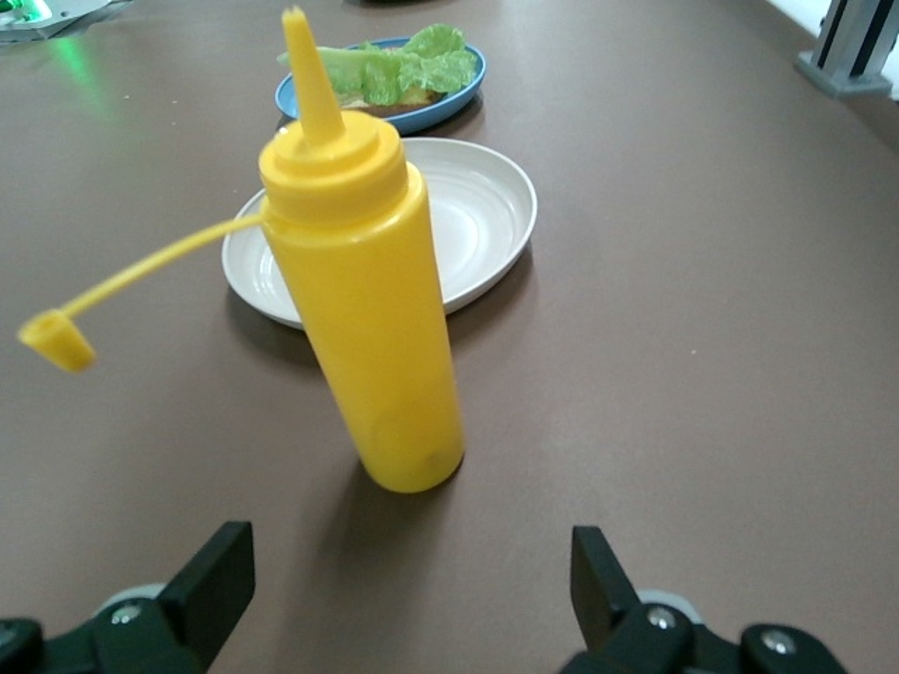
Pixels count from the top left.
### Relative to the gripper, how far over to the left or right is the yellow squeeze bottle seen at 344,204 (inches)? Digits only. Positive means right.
-0.6

